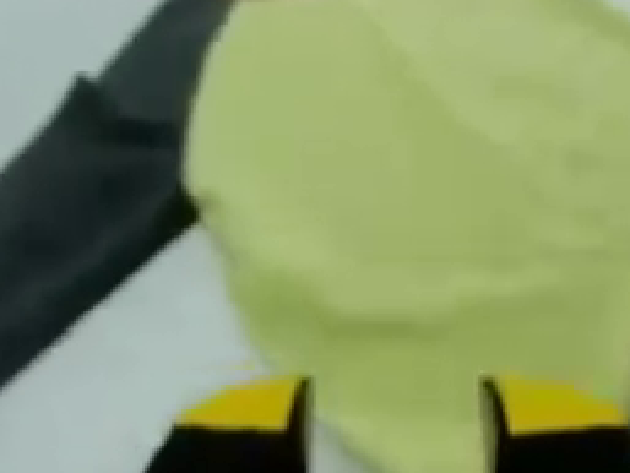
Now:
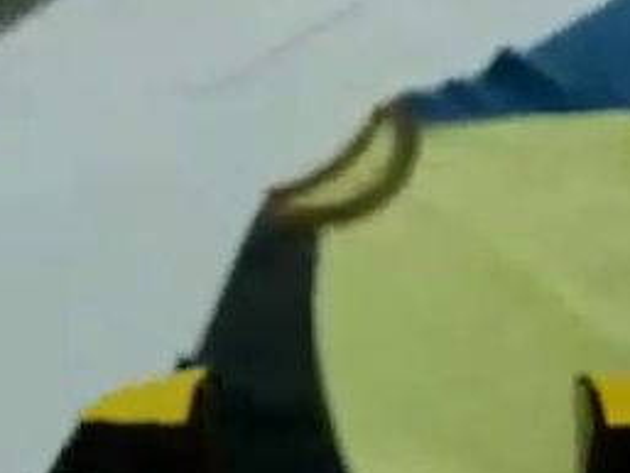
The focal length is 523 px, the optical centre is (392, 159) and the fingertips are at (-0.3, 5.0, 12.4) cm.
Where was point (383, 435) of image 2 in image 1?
[233, 164]
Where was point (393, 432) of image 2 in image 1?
[243, 165]
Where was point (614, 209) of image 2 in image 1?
[515, 35]
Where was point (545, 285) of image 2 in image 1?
[433, 84]
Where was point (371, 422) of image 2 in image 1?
[224, 151]
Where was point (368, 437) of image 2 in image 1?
[217, 162]
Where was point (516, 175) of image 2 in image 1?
out of view
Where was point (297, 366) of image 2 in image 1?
[173, 94]
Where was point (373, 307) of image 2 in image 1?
[258, 59]
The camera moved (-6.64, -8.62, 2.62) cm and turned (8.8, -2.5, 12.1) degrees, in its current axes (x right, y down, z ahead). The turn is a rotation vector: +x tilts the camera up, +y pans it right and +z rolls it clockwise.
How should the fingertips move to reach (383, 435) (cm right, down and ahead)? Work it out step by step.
In image 1: (233, 164)
Lens distortion: too large to triangulate
Depth ≈ 24.7 cm
Right of the camera ≈ -0.4 cm
Down from the camera ≈ 14.5 cm
From the fingertips = (right, down, depth) - fingertips = (-0.4, 14.5, 24.7) - (-0.3, 5.0, 12.4) = (-0.1, 9.5, 12.3) cm
Between the fingers? no
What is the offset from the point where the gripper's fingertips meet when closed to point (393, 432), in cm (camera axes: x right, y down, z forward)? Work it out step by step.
In image 1: (243, 165)
Lens distortion: too large to triangulate
Depth ≈ 24.8 cm
Right of the camera ≈ 0.1 cm
Down from the camera ≈ 14.4 cm
From the fingertips = (right, down, depth) - fingertips = (0.1, 14.4, 24.8) - (-0.3, 5.0, 12.4) = (0.4, 9.4, 12.4) cm
Between the fingers? no
